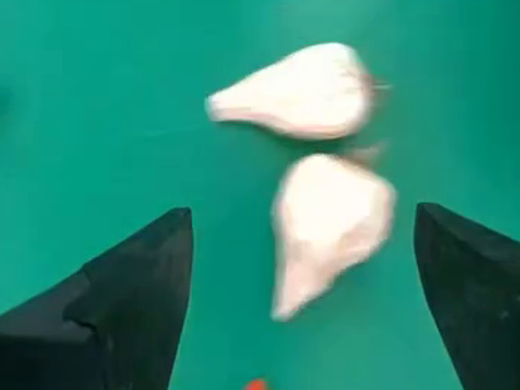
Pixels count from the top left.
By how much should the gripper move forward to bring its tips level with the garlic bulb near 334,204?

0.069 m

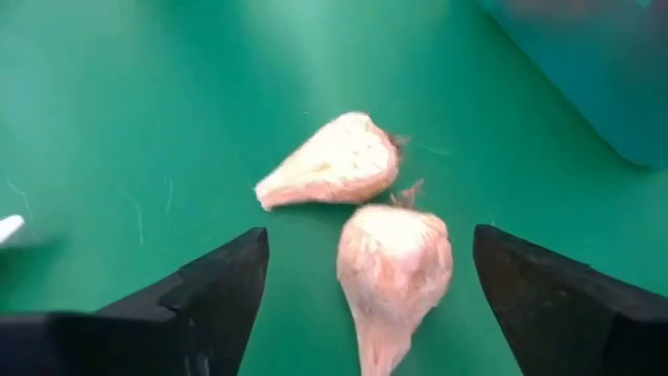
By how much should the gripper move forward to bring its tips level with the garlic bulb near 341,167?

0.045 m

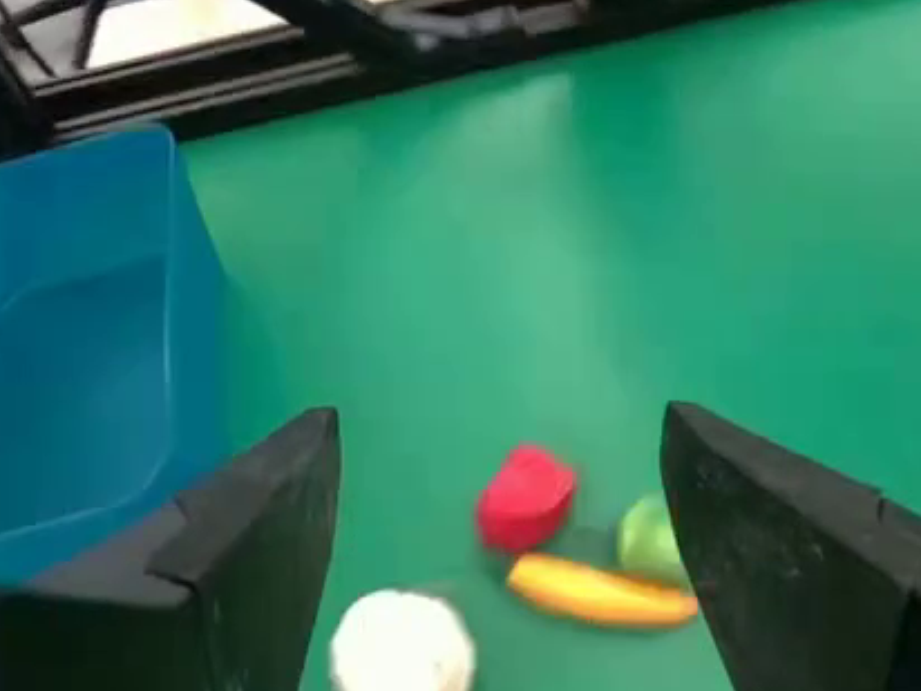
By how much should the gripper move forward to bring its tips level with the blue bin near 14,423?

0.184 m

